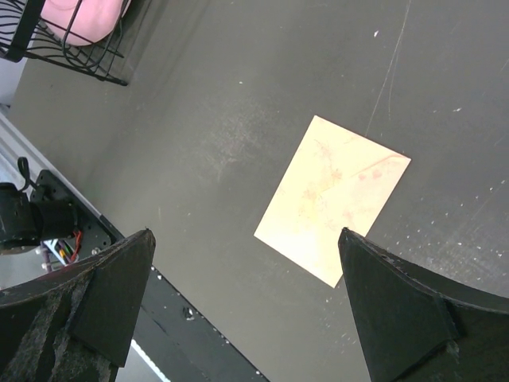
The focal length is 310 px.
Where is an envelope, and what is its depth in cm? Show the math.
Pixel: (342, 177)
Opposite edges: (292, 260), (363, 137)
Size in pixels = √((363 - 292)² + (260 - 137)²) = 142 px
Real size ≈ 16.1 cm
Distance = focal length × real size / size in pixels = 310 × 16.1 / 142 = 35.1 cm
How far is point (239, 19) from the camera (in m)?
0.385
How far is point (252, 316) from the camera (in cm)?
39.6
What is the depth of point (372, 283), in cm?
11.0
